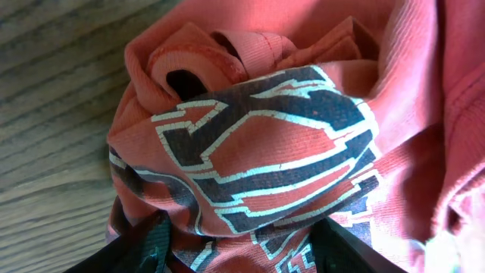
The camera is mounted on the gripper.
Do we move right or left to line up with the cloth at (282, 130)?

right

